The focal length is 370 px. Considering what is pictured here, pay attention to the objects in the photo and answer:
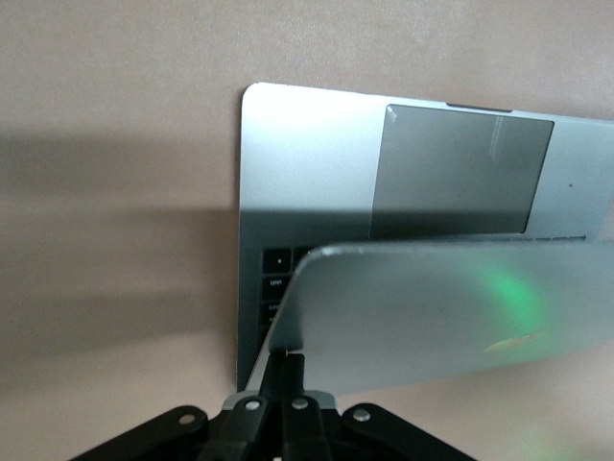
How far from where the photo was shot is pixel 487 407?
35.7cm

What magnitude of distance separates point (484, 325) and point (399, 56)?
172 millimetres

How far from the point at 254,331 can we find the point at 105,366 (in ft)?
0.304

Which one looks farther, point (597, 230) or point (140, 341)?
point (597, 230)

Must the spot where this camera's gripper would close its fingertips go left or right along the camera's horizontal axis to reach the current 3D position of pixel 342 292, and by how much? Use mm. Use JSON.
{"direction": "right", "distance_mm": 24}

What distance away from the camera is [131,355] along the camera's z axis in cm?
22.9

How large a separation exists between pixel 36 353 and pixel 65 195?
96 mm

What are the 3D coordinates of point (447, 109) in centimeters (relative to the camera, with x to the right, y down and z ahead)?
(8.7, -7.9, 23.3)

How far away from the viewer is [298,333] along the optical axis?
0.550 feet

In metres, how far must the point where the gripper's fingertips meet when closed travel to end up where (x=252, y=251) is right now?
0.083

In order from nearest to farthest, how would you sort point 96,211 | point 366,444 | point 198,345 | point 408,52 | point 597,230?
point 366,444
point 96,211
point 408,52
point 198,345
point 597,230

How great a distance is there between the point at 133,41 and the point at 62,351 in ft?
0.576

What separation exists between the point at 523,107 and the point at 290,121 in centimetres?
16.8

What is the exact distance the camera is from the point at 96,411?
0.768 ft

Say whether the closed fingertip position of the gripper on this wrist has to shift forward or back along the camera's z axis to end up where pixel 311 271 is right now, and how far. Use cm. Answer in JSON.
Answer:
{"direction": "back", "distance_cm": 2.7}

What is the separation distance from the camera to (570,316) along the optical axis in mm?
264

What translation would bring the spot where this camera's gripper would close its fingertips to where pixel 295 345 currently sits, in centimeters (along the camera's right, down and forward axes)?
(0.3, -1.0, 1.1)

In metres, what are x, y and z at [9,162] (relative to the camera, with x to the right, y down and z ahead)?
(-0.145, -0.035, 0.178)

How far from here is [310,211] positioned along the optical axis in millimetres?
227

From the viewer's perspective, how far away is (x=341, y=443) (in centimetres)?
10.7

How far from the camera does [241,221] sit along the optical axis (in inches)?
8.52

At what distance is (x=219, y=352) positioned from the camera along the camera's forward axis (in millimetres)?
247

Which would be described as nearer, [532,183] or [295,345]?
[295,345]

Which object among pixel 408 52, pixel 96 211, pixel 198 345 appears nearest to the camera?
pixel 96 211

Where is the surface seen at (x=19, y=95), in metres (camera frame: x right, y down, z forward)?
(-0.134, -0.064, 0.171)

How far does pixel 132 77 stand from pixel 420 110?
0.162m
